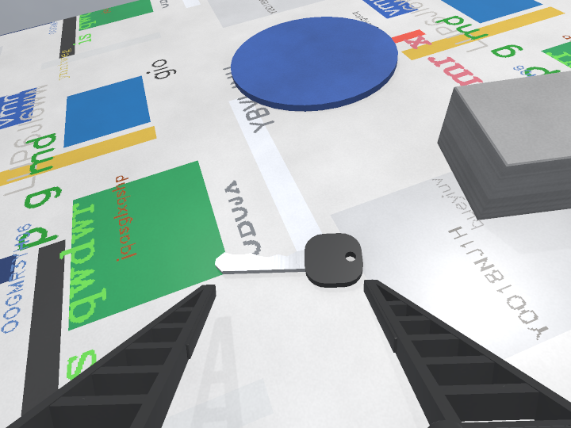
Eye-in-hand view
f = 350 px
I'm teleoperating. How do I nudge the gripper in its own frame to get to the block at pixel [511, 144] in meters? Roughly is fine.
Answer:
0.07 to the right / 0.05 up / 0.01 forward
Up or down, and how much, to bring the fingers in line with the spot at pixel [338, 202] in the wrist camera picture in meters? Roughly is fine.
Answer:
0.02 up
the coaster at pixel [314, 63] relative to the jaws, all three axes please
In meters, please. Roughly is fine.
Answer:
0.02 to the right / 0.09 up / 0.12 forward
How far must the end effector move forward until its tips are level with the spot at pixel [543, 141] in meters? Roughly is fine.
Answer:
0.01
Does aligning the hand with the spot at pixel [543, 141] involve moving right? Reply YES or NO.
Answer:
YES.
